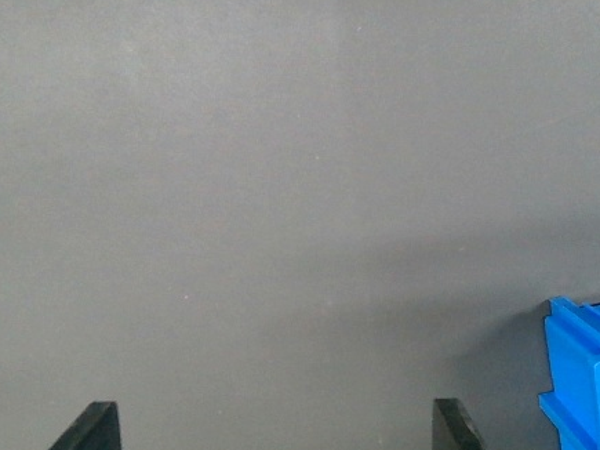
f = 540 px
Q1. Say the depth of point [6, 269]. I need it in centimeters.
A1. 59.4

Q2. From the table located at [276, 434], how far is point [563, 130] in centimeters?
A2. 46.9

Q3. is the camera less than 27 cm away from the table located at [276, 434]
A3. No.

Q4. Based on this photo, what's the distance between point [124, 380] and point [184, 427] in centimeters?
A4. 8.9

